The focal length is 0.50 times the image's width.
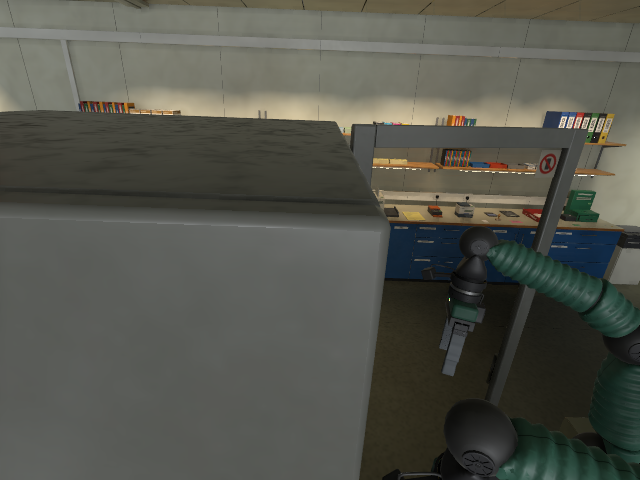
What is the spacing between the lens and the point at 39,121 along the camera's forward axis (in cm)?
55.9

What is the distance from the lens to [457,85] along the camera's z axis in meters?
3.93

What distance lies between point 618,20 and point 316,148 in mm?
5050

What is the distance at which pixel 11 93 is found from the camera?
13.163 feet

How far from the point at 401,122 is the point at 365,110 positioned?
1.491ft

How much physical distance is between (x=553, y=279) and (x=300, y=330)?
0.60m

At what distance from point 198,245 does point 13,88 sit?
5.54 meters

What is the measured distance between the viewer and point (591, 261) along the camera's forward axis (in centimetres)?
407.8

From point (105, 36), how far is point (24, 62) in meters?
1.07

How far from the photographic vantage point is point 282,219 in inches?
6.40

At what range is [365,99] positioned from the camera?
400.0 cm

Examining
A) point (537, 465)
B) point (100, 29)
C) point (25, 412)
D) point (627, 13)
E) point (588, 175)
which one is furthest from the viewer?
point (588, 175)

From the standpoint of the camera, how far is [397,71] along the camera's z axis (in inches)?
152.78

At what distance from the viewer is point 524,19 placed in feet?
12.04

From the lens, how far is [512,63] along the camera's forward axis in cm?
383.7

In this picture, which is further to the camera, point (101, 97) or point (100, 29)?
point (101, 97)

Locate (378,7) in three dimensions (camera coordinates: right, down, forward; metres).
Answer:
(0.600, -2.385, 3.446)

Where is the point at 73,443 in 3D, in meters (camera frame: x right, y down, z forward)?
(-0.164, 0.136, 0.224)

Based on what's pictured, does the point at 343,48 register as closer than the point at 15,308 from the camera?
No

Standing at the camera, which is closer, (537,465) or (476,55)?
(537,465)

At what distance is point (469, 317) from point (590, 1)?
388.2cm

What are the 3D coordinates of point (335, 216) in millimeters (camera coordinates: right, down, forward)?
(8, -12, 165)

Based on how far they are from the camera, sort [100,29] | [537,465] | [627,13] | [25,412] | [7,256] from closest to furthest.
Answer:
[7,256] < [25,412] < [537,465] < [627,13] < [100,29]
